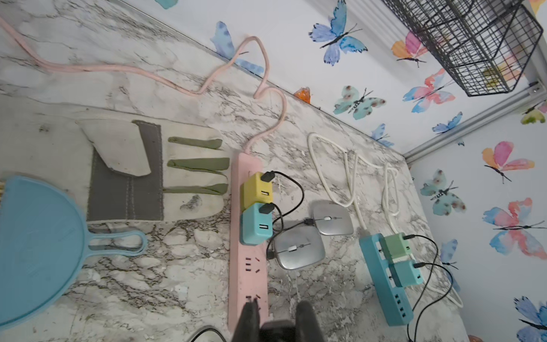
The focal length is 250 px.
* **foreground pick, the blue strip at (x=395, y=302) vs the yellow charger at (x=258, y=190):** The yellow charger.
* **foreground pick, the spot at pixel (x=106, y=321) vs the spot at pixel (x=156, y=118):** The spot at pixel (x=106, y=321).
* **foreground pick, the spot at pixel (x=211, y=219) vs the spot at pixel (x=522, y=170):** The spot at pixel (x=211, y=219).
* **foreground pick, the spot at pixel (x=109, y=244) vs the spot at pixel (x=81, y=40):** The spot at pixel (x=109, y=244).
* **the spot at pixel (x=231, y=319) z distance from camera:** 30 centimetres.
